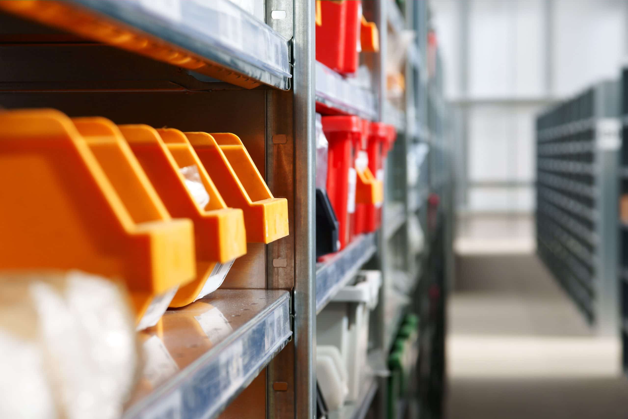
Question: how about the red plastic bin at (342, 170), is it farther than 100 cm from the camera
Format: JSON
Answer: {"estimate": true}

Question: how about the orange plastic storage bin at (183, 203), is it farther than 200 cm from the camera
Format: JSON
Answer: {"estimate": false}

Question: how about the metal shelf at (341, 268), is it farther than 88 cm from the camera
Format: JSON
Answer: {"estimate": true}

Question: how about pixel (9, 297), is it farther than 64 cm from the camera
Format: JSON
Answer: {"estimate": true}

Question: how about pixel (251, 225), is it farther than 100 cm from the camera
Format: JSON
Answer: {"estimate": true}

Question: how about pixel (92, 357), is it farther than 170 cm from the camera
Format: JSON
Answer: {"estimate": false}

